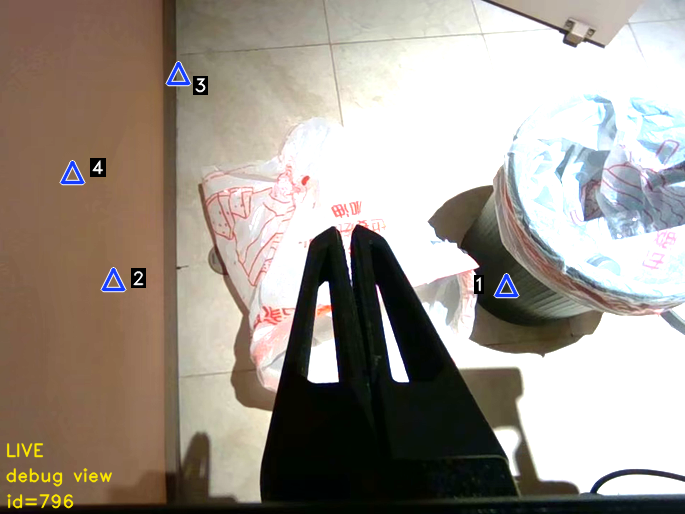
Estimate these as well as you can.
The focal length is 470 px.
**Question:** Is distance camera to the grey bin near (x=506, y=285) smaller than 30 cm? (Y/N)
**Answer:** N

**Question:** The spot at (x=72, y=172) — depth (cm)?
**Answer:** 33 cm

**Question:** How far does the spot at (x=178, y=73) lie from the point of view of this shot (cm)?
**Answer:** 84 cm

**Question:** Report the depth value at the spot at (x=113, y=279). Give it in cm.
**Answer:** 40 cm

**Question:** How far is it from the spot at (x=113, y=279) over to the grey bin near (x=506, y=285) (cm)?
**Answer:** 48 cm

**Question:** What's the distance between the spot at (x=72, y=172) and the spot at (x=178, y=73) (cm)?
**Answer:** 59 cm

